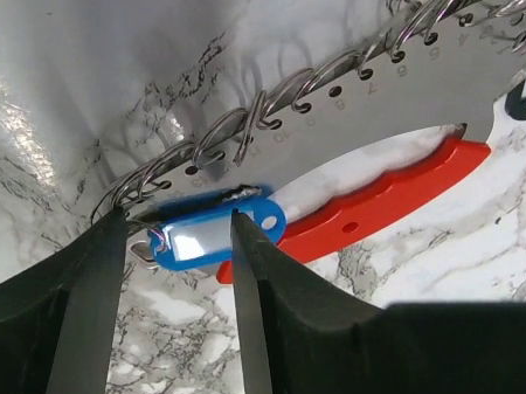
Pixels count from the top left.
* **sideways move to the red curved grip at (355, 215):** right 0.069 metres
* **the red curved grip at (355, 215) distance from lens:** 0.182 metres
